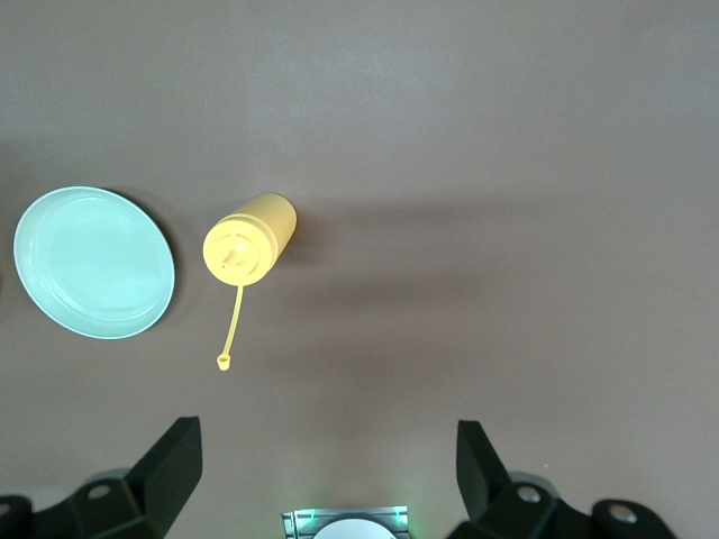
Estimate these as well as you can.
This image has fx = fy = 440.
**Question:** What's the depth to the mint green plate at (93, 262)?
**Answer:** The depth is 55.8 centimetres.

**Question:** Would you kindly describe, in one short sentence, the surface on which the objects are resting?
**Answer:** The objects rest on a plain, smooth grey surface.

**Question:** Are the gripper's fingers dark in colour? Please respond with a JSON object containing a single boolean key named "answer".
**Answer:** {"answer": true}

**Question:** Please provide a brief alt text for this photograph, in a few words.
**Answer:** Yellow bottle beside a mint green plate

**Question:** what is distance of the yellow squeeze bottle at (248, 239) to the camera
**Answer:** Roughly 38.0 centimetres.

